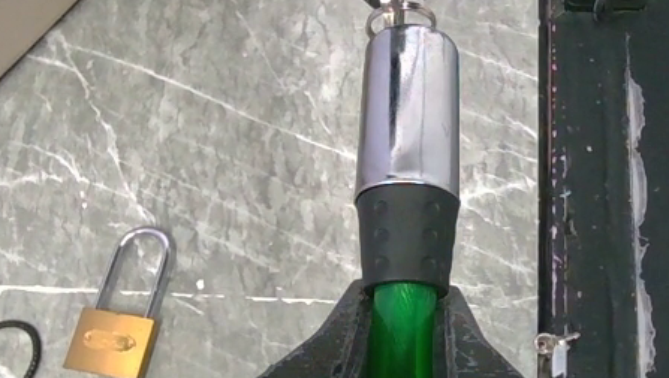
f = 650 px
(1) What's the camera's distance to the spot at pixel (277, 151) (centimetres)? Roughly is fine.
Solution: 54
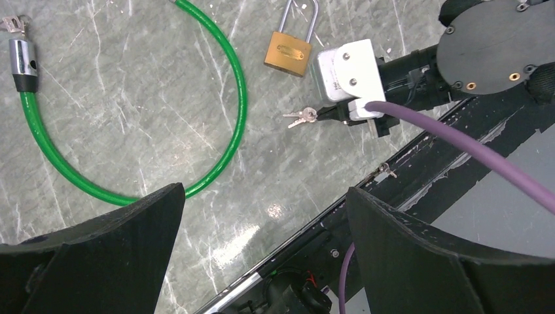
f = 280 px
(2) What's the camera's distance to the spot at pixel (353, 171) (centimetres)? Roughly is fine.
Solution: 42
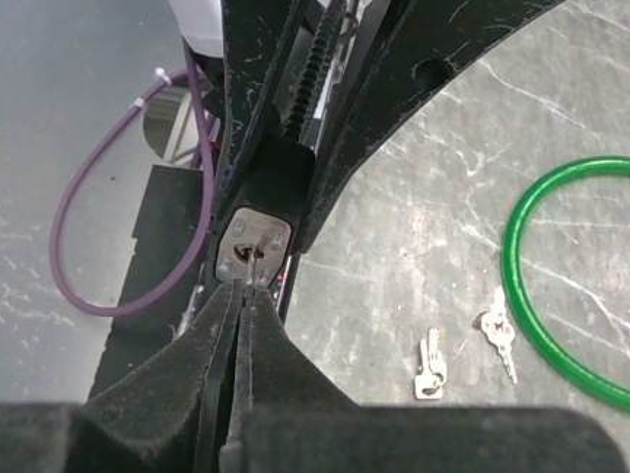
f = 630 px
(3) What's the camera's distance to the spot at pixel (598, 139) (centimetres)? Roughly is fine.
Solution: 52
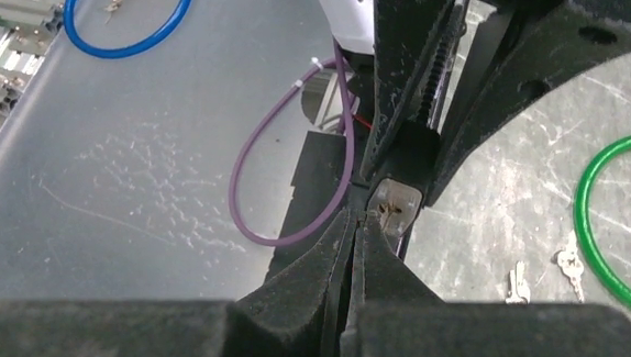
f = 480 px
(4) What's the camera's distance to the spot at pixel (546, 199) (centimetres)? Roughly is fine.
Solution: 45
